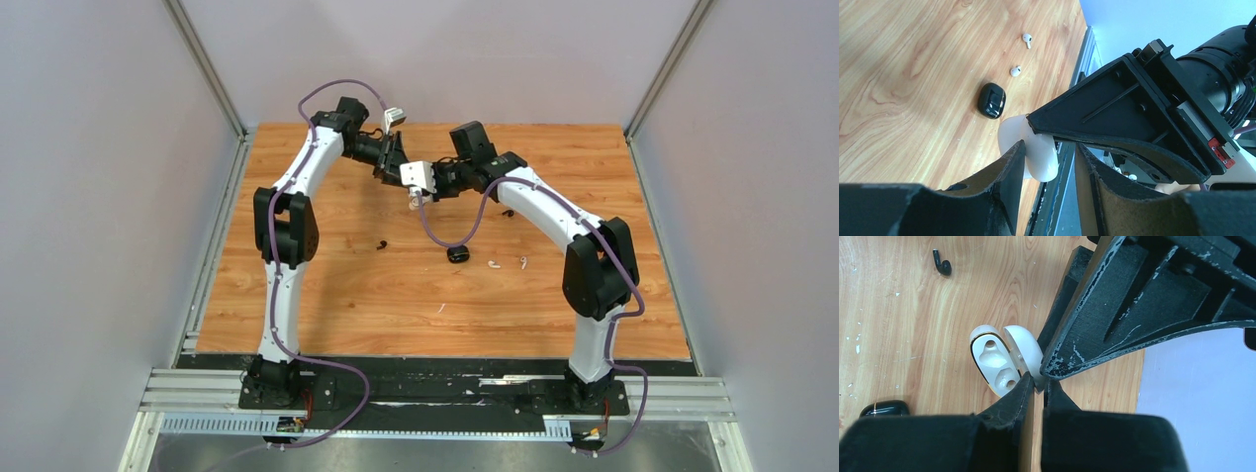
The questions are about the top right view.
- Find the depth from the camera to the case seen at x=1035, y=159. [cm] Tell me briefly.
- 15.1 cm.
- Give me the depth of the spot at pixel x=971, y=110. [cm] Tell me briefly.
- Roughly 31.1 cm.
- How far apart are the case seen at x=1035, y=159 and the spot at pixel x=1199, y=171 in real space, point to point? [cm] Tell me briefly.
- 10.6 cm
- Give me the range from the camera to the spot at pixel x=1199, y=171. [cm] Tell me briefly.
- Approximately 13.3 cm.
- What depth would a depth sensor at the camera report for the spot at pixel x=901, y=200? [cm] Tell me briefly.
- Estimated at 3.2 cm.
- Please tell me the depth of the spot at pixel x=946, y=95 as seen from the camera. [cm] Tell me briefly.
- 27.2 cm, roughly.
